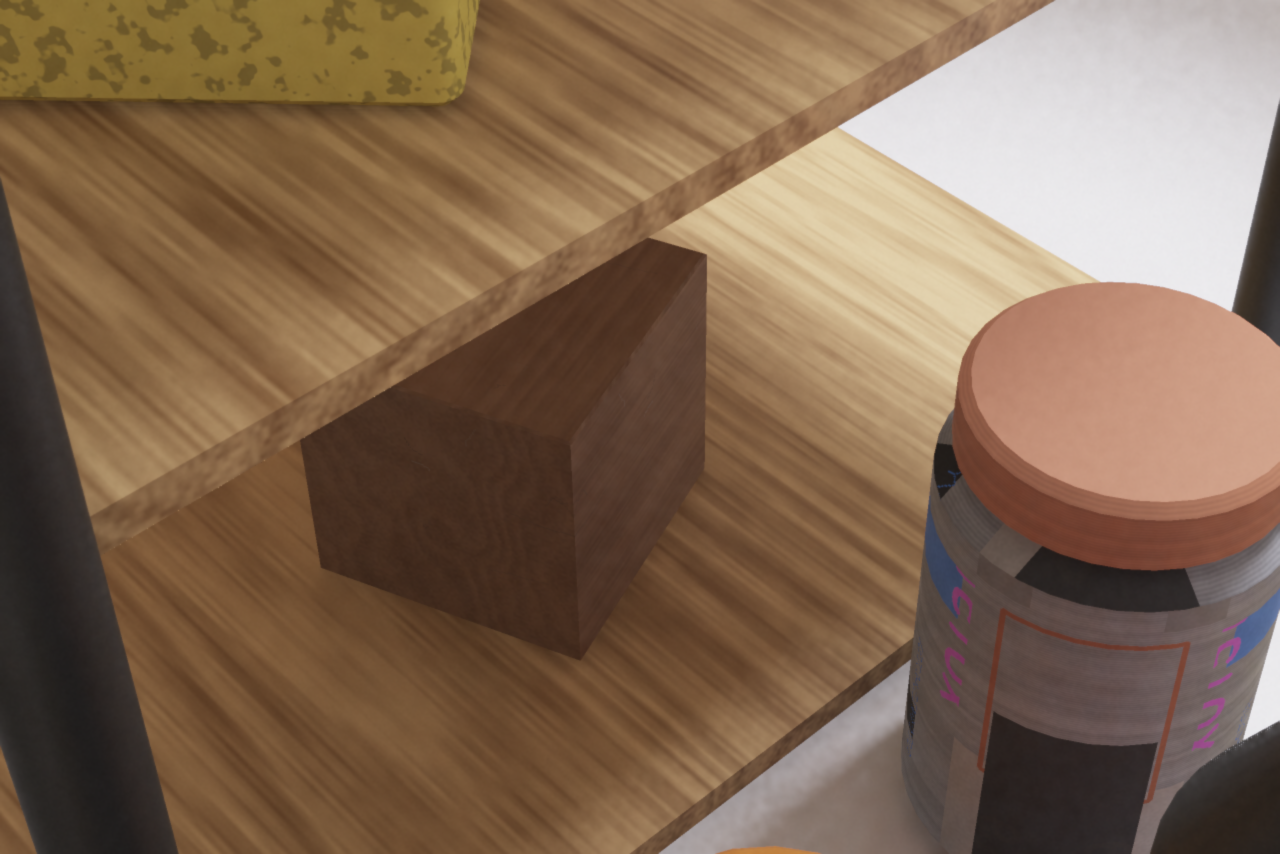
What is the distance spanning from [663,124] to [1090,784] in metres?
0.139

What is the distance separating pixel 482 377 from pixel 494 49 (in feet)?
0.296

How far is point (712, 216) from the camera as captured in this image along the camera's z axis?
0.541 metres

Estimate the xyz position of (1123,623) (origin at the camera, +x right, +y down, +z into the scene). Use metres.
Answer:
(0.076, 0.031, 0.343)

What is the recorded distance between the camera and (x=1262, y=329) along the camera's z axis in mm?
477

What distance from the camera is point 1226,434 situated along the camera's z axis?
0.341m

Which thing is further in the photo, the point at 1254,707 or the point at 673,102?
the point at 1254,707

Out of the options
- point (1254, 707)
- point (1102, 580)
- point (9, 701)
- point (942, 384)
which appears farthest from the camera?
point (942, 384)

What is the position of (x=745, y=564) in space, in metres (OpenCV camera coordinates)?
(0.022, 0.029, 0.455)

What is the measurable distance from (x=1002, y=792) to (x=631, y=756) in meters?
0.075

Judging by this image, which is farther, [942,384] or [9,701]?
[942,384]

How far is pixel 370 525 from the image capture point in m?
0.438

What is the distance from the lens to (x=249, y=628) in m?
0.444

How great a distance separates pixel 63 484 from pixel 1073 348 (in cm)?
17.6

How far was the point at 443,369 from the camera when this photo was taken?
41.0 cm

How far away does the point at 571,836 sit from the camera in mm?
406

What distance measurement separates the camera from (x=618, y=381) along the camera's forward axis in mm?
409
